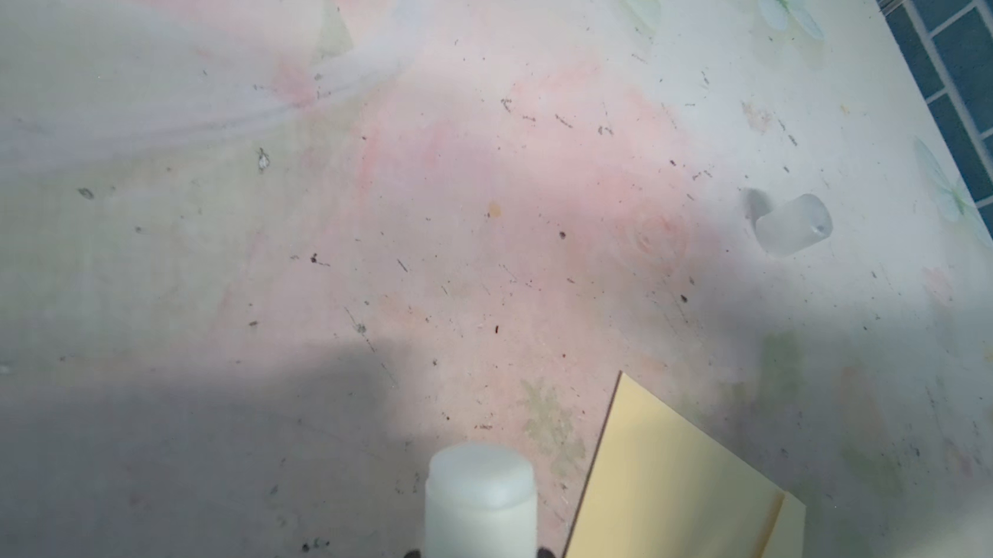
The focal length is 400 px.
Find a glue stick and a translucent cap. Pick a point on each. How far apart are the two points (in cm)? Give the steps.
Glue stick: at (479, 527), depth: about 6.9 cm
Translucent cap: at (793, 224), depth: about 21.4 cm
Offset in the image plane: about 19.2 cm
Depth offset = 21.4 - 6.9 = 14.5 cm
Total distance = sqrt(offset in the image plane^2 + depth offset^2) = sqrt(19.2^2 + 14.5^2) = 24.1 cm
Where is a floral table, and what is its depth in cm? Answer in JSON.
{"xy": [231, 196], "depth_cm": 12.7}
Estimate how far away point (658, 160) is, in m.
0.214
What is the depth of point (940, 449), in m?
0.242
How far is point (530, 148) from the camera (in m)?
0.181
